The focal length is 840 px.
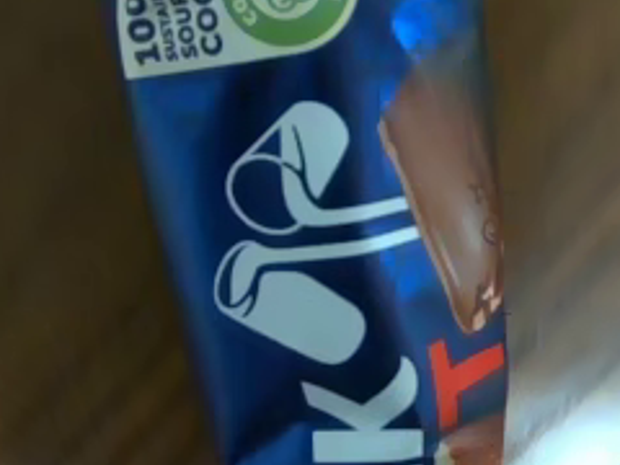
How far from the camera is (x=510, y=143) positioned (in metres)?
0.085

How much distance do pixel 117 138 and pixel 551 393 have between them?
54 millimetres

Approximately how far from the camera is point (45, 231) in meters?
0.092

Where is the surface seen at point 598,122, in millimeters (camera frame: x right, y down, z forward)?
(29, -11, 84)

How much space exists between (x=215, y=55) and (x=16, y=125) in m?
0.033

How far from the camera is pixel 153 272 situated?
0.092 metres

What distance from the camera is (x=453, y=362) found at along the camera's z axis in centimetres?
6.9

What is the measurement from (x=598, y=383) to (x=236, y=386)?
43 mm

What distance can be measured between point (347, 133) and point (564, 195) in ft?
0.104

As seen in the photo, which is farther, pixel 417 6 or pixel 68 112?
pixel 68 112

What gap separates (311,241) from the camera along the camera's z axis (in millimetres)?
67

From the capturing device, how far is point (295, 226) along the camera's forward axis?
2.62 inches

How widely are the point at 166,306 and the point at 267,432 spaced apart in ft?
0.083

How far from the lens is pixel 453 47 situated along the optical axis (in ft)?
0.218

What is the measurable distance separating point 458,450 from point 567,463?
0.093 feet

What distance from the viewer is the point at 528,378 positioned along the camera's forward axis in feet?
0.298

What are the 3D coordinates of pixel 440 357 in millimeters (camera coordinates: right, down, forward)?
(11, 10, 69)

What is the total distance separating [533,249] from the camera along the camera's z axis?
0.286 ft

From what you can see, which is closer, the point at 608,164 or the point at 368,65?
the point at 368,65

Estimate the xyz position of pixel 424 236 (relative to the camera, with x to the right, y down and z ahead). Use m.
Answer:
(0.009, 0.000, 0.067)
